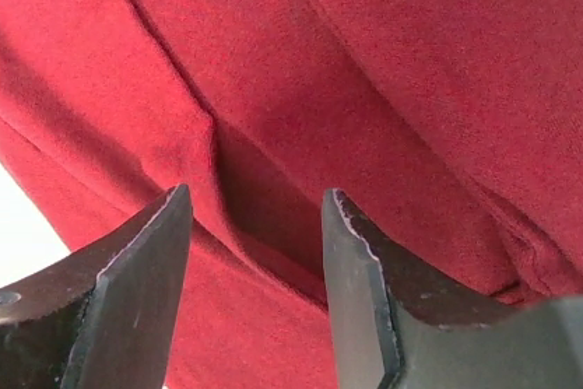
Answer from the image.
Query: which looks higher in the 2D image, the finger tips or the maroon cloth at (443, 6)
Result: the maroon cloth at (443, 6)
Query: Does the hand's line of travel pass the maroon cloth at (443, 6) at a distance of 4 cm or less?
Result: no
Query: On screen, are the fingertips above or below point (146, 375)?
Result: above
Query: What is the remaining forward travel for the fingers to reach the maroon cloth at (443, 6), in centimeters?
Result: 3
